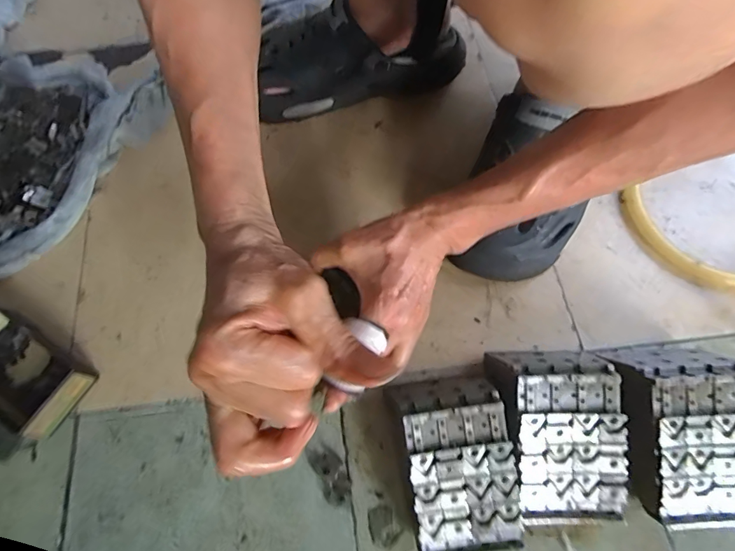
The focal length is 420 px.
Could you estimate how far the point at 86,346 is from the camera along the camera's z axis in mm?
404

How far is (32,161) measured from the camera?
47.6 cm

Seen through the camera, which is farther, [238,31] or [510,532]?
[510,532]

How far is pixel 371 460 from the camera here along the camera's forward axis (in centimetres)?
37.1

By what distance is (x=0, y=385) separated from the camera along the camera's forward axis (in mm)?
380

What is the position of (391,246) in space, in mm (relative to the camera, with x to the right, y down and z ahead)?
(17, -23, 329)

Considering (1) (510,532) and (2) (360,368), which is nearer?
(2) (360,368)

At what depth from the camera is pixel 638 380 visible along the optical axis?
0.348 m

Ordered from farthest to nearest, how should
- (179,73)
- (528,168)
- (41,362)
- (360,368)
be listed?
(41,362) → (528,168) → (179,73) → (360,368)

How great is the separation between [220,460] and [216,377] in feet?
0.137

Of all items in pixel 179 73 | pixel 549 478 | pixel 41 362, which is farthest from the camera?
pixel 41 362

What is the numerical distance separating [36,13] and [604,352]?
887mm

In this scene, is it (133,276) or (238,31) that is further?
(133,276)

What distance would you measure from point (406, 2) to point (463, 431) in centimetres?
43.2

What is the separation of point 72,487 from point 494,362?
398 mm

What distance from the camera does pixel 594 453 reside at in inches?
13.46

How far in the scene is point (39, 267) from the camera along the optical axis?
429 millimetres

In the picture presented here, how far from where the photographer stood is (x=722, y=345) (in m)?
0.425

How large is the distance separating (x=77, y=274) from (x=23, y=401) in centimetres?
13.6

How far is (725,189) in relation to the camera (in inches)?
19.29

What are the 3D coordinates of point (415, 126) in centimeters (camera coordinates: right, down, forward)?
(5.7, -18.6, 52.8)

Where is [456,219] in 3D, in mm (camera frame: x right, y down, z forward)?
(67, -43, 327)

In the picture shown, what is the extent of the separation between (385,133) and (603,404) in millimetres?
362
